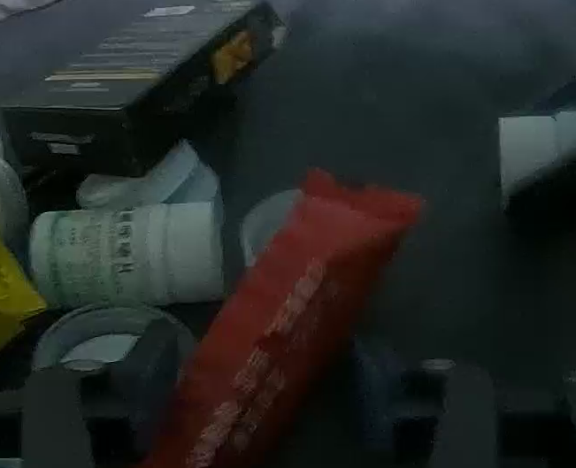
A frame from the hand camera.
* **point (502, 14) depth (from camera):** 12.1 in
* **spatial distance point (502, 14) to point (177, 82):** 7.5 in
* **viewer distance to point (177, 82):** 7.8 in
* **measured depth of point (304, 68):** 10.7 in
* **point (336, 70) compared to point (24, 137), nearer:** point (24, 137)
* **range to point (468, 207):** 7.9 in
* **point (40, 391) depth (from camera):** 3.6 in
